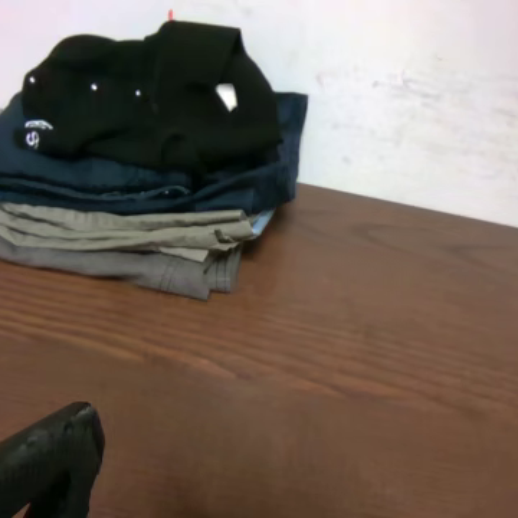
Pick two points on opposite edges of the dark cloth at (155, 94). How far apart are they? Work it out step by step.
Real span ≈ 21.9 cm
Edges: (24, 84), (274, 103)
Span in the image = √((274 − 24)² + (103 − 84)²) = 251 px
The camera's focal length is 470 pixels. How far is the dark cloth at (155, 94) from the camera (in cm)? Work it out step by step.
Depth = focal length × real span ÷ span in the image = 470 × 21.9 ÷ 251 = 41.0 cm
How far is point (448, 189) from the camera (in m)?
0.600
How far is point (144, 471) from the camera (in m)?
0.247
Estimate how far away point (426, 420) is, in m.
0.317
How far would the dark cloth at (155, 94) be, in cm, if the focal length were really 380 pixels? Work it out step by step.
Depth = focal length × real span ÷ span in the image = 380 × 21.9 ÷ 251 = 33.2 cm
